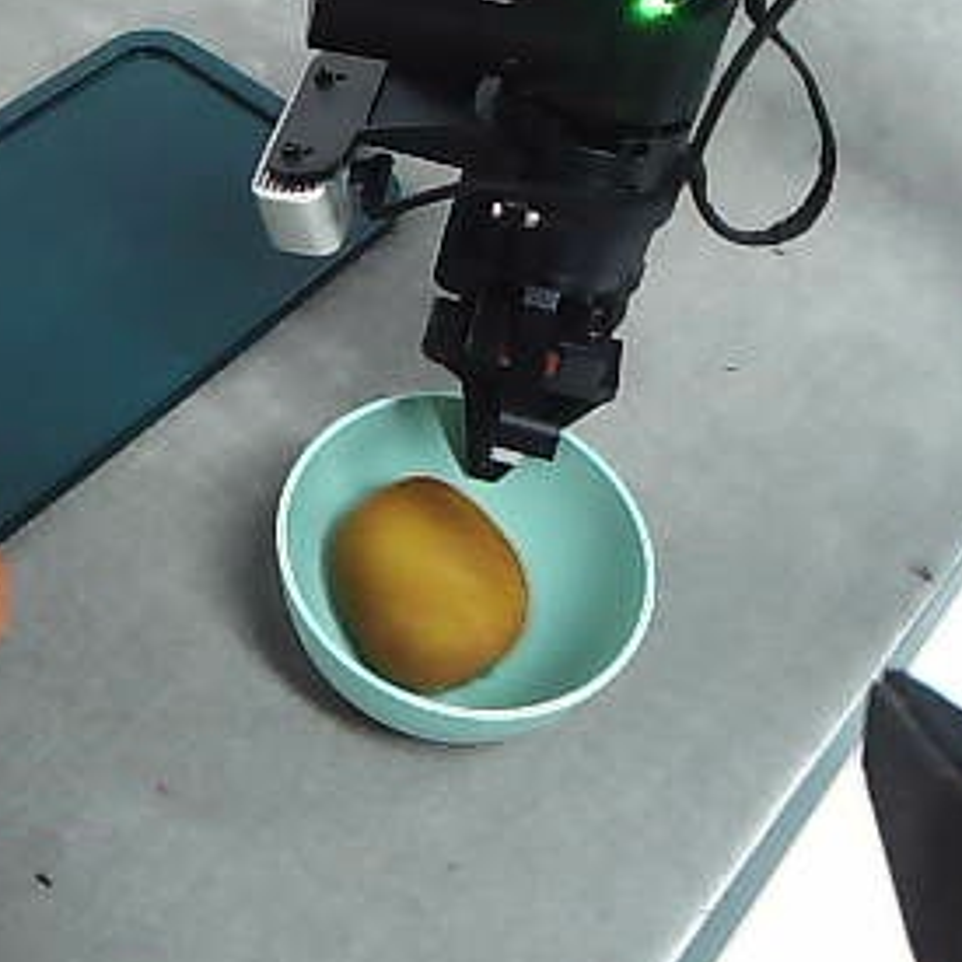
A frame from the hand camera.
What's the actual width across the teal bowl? 12.2cm
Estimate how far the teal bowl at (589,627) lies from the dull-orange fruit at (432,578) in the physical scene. 5.4cm
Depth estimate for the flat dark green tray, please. 63.1cm
